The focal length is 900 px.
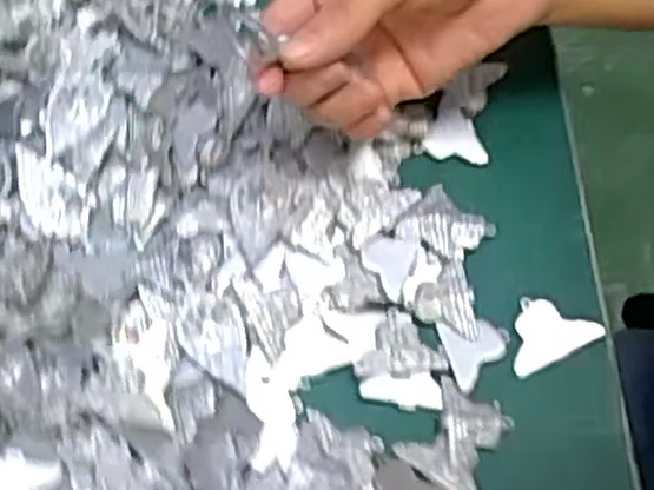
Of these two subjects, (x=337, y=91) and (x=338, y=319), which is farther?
(x=338, y=319)

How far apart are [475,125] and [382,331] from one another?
10.7 centimetres

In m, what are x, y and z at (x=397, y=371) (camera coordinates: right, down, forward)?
(0.027, 0.050, 0.364)

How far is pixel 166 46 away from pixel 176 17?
0.02m

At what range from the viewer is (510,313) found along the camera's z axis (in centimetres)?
37.4

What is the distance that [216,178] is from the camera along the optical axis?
0.40 meters

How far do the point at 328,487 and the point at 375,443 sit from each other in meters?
0.03

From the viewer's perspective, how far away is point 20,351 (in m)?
0.35

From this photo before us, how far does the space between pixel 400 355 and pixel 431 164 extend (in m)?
0.09

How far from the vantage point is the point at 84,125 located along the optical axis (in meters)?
0.39

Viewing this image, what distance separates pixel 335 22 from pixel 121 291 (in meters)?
0.14

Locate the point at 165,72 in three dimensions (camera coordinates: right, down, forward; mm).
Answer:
(-75, -80, 409)

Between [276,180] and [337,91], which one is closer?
[337,91]

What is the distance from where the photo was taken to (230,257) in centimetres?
38.4

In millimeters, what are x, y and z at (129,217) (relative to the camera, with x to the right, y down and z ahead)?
(-87, -12, 385)

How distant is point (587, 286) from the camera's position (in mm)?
378

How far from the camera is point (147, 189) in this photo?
0.39m

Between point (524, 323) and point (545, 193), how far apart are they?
0.06 metres

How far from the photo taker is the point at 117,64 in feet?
1.38

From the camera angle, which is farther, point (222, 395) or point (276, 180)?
point (276, 180)

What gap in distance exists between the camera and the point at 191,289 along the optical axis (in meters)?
0.37
